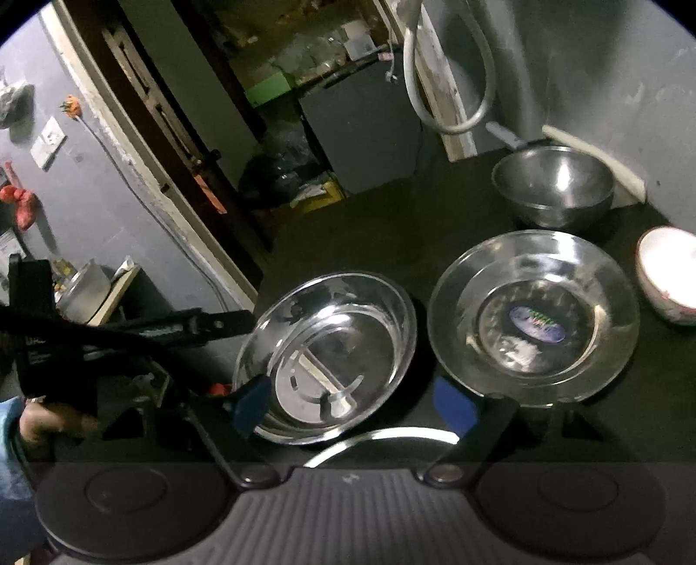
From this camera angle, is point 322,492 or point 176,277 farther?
point 176,277

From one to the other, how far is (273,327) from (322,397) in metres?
0.10

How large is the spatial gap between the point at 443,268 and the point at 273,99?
1.76 m

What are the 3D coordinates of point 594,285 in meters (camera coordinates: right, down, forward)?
(0.177, -0.008, 0.192)

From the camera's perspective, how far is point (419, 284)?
0.30 meters

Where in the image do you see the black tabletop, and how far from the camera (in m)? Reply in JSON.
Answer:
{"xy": [456, 204], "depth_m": 0.363}

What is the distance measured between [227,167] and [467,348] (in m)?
1.65

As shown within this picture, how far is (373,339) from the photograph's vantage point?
262mm

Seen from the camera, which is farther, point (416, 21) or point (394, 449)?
point (416, 21)

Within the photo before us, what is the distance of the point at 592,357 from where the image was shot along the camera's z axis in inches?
6.58

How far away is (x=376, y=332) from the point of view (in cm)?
26.3

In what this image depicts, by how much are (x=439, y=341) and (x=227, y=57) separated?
1.99 meters

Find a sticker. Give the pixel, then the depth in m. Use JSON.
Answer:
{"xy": [532, 315], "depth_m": 0.213}

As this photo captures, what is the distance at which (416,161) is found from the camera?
102.2 centimetres

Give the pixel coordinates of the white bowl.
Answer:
(667, 275)

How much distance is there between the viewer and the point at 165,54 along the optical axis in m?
1.11

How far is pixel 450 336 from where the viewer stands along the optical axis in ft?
0.72

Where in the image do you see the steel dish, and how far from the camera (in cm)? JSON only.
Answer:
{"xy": [327, 357], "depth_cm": 27.5}

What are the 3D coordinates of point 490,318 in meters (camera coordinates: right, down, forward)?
(0.102, 0.017, 0.228)

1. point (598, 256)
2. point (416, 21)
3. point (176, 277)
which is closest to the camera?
point (598, 256)

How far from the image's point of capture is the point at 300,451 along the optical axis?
215 mm

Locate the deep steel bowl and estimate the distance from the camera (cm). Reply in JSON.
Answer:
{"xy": [553, 187], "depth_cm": 27.4}
